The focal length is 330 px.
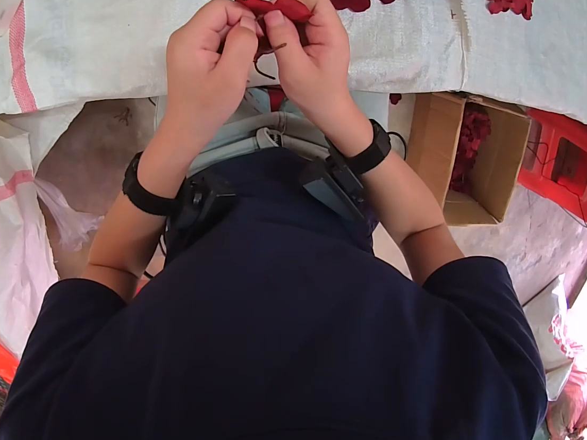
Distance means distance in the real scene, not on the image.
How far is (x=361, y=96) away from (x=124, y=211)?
11.96 inches

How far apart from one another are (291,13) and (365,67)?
0.610 ft

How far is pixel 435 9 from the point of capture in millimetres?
319

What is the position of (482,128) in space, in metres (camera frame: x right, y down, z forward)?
(0.691, -0.305, 0.985)

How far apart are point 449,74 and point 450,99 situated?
47.1cm

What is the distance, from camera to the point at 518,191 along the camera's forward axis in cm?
126.9

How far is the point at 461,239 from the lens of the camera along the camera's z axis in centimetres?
126.2

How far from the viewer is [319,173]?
0.917 feet

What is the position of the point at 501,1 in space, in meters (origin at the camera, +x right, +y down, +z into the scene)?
(0.311, -0.286, 0.305)

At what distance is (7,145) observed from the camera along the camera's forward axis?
0.454 metres

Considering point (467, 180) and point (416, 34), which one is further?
point (467, 180)

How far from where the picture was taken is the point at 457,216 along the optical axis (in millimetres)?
937

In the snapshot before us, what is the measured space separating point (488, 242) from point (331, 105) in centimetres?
148.7

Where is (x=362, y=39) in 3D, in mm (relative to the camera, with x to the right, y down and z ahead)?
(90, -207, 335)

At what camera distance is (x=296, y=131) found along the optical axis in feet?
1.295

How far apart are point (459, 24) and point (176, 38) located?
0.365m

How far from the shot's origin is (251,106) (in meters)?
0.412

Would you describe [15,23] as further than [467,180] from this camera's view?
No

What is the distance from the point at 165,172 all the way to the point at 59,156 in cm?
102.2

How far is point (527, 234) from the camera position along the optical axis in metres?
1.400
